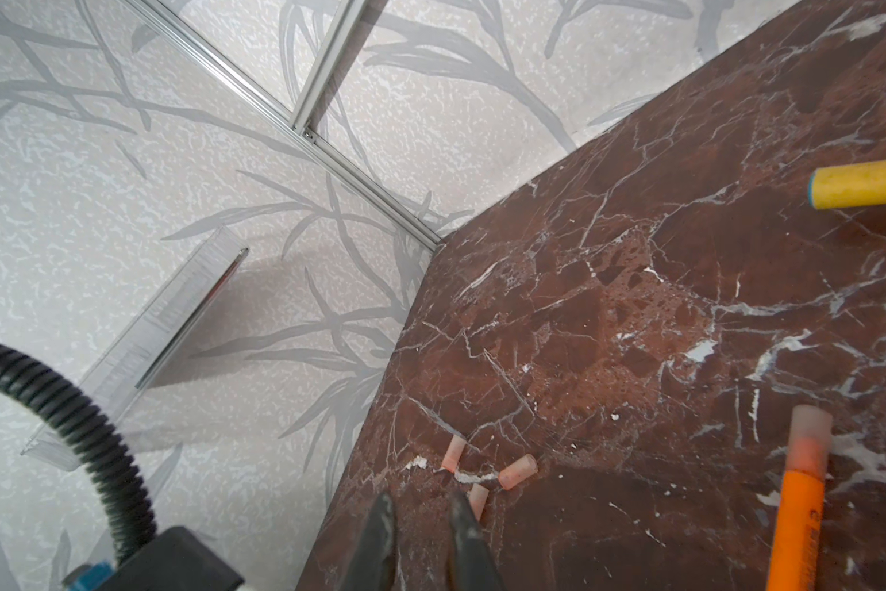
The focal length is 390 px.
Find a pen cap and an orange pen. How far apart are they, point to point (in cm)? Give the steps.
Pen cap: at (811, 422), depth ~ 20.8 cm
Orange pen: at (792, 576), depth ~ 18.3 cm
Gap across the image ~ 6.9 cm
Depth gap = 20.8 - 18.3 = 2.5 cm
Straight-line distance = sqrt(gap across the image**2 + depth gap**2) = sqrt(6.9**2 + 2.5**2) = 7.3 cm
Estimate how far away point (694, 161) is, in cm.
39.4
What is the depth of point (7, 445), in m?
0.511
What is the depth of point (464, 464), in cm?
42.9
